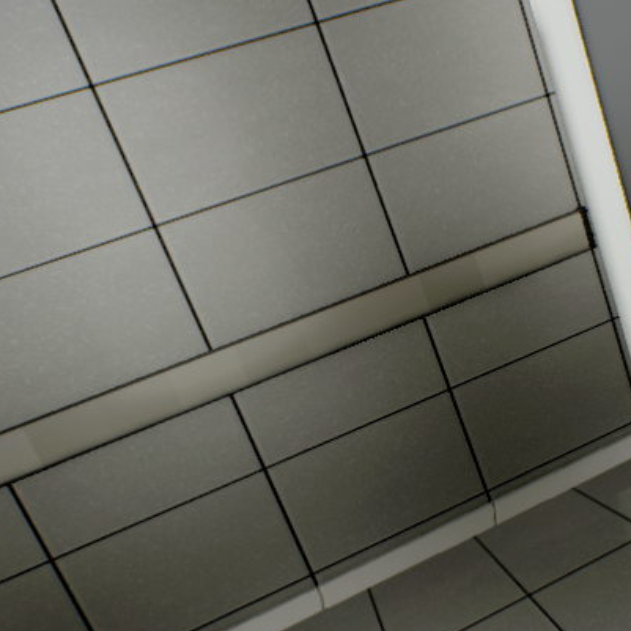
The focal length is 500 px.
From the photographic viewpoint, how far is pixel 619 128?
2076mm

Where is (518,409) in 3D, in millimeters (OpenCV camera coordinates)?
(887, 412, 2049)

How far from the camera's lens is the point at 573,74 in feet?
6.73

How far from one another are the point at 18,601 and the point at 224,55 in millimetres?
2098

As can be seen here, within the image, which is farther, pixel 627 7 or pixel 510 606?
pixel 627 7

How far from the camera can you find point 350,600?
194 centimetres

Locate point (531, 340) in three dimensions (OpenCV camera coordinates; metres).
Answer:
(0.93, 0.11, 2.05)

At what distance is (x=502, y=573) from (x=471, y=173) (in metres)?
1.56

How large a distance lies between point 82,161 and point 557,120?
182 centimetres

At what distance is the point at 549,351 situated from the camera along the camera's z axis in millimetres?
2063

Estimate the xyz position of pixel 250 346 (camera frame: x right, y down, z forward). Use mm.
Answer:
(-223, 128, 1916)

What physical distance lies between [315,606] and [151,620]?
0.63 metres

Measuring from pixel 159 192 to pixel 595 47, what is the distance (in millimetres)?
1829

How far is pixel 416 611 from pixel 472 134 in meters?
1.85

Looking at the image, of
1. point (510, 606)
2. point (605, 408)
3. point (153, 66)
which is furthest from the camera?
point (605, 408)

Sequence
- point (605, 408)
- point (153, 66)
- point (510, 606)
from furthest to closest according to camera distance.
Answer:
point (605, 408)
point (153, 66)
point (510, 606)

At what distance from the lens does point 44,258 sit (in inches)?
75.6

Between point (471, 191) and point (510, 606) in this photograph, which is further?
point (471, 191)

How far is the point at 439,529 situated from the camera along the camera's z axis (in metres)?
2.00

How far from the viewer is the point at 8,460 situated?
6.08ft

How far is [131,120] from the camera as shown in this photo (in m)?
1.95

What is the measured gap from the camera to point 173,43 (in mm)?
1962
